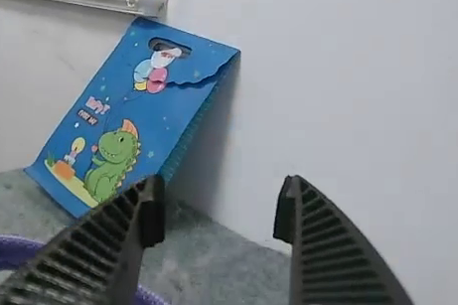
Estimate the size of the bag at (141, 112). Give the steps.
Physical span: about 25.6 cm
Opposite edges: (69, 212), (197, 37)
Apparent span = sqrt((197 - 69)^2 + (212 - 37)^2) = 217 px
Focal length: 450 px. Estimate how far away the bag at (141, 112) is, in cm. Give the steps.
Depth = focal length * physical span / apparent span = 450 * 25.6 / 217 = 53.1 cm
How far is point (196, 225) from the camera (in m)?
0.56
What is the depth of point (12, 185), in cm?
59.9
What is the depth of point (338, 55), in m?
0.45
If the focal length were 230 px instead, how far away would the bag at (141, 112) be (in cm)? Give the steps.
Depth = focal length * physical span / apparent span = 230 * 25.6 / 217 = 27.1 cm
